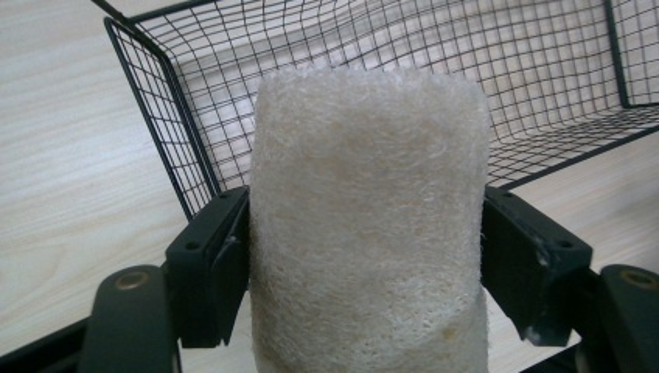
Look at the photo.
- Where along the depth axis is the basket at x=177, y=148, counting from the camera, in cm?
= 23.6
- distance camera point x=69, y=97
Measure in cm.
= 22.1
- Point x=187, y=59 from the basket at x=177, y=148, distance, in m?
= 0.061
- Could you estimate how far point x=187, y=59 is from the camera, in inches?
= 9.1
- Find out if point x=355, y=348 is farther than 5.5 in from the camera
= No.
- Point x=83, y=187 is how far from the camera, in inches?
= 9.0
